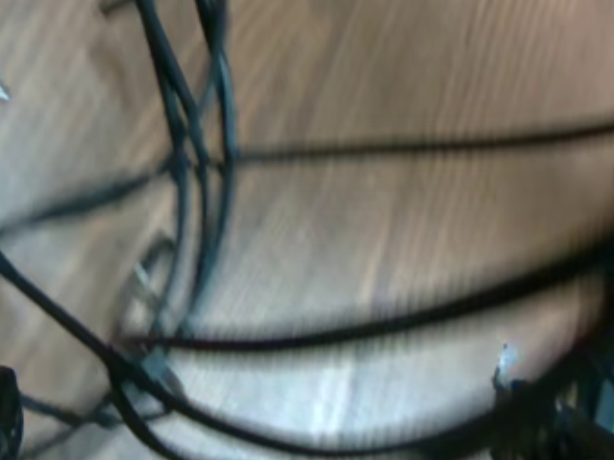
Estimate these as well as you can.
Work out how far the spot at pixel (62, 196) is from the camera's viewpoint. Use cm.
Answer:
28.5 cm
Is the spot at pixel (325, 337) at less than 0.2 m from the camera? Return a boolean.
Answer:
false
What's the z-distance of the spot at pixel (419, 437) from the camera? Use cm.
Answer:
38.0 cm
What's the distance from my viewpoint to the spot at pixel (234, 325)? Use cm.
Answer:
32.5 cm
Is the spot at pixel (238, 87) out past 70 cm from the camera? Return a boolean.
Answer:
false
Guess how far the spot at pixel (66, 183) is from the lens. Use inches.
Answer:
11.3 in
